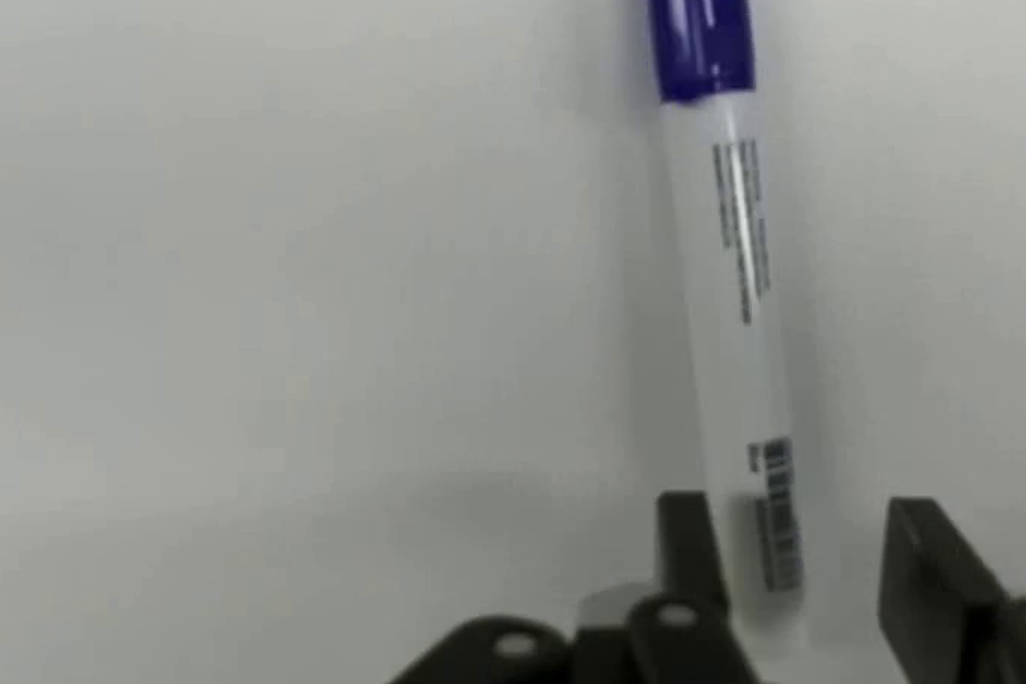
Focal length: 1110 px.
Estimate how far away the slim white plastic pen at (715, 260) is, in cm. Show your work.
Actual size: about 1.4 cm
Opposite edges: (681, 264), (768, 254)
Size in pixels = sqrt((768 - 681)^2 + (264 - 254)^2) = 88 px
Distance from the camera = focal length * actual size / size in pixels = 1110 * 1.4 / 88 = 17.7 cm
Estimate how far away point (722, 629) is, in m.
0.126
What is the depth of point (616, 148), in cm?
18.6
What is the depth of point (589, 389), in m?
0.196
